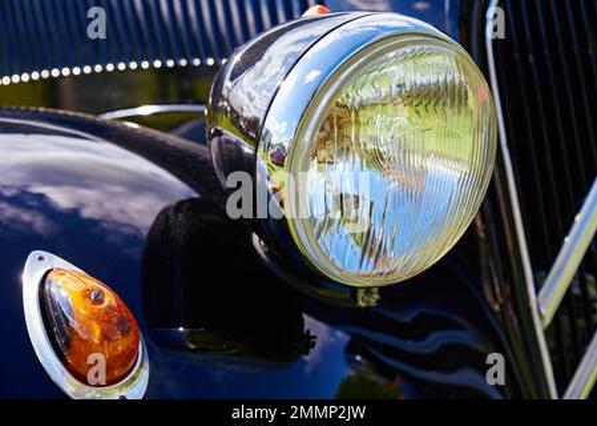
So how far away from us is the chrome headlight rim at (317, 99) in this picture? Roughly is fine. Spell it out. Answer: one hundred six centimetres
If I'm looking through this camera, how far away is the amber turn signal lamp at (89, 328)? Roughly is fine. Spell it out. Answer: one hundred five centimetres
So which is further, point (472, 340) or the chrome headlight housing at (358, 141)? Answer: point (472, 340)
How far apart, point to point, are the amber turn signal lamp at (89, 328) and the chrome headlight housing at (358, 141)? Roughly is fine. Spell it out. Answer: twenty-five centimetres
